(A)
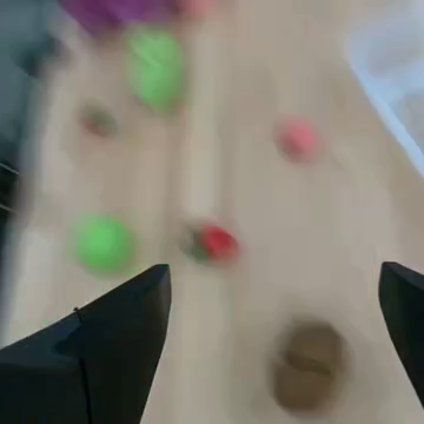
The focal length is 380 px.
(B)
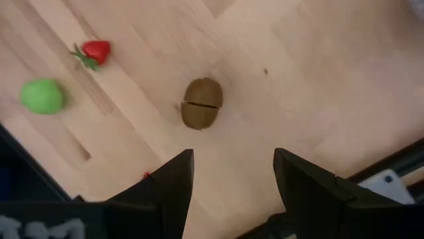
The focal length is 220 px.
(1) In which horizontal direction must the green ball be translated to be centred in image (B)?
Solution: right
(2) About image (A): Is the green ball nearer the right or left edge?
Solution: left
